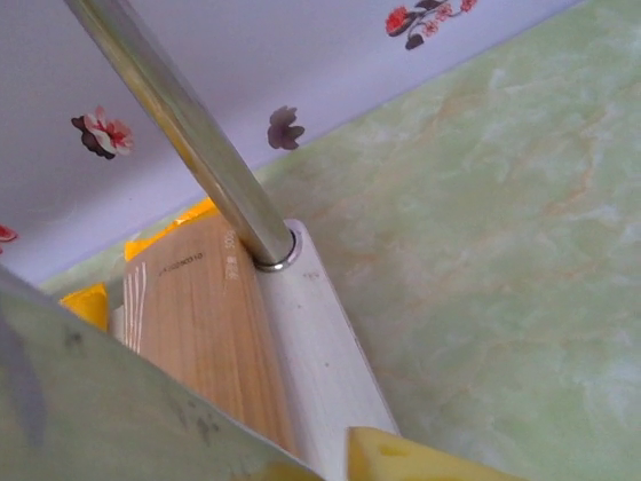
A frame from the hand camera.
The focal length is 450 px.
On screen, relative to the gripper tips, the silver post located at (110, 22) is higher.
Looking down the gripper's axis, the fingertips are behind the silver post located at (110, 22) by 11.2 cm.
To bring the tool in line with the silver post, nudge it left.
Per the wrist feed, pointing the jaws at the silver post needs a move up.
